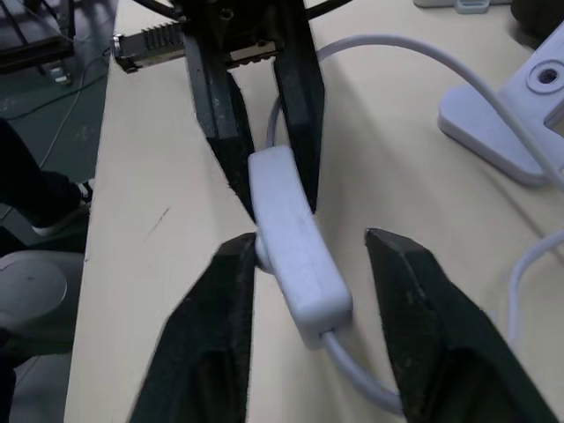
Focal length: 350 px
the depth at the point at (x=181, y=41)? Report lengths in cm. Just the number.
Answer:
13.1
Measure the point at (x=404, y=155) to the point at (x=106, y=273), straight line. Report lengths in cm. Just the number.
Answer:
18.2
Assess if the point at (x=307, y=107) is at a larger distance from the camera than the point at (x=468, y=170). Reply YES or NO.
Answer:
NO.
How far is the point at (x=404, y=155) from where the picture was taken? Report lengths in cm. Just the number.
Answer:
20.7
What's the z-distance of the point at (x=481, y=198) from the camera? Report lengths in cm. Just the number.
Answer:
18.8
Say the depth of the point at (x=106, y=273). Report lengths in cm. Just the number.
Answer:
18.7
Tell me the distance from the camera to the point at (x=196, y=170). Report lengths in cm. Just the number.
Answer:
21.7
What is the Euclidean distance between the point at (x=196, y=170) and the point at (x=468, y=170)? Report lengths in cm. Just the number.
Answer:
16.1
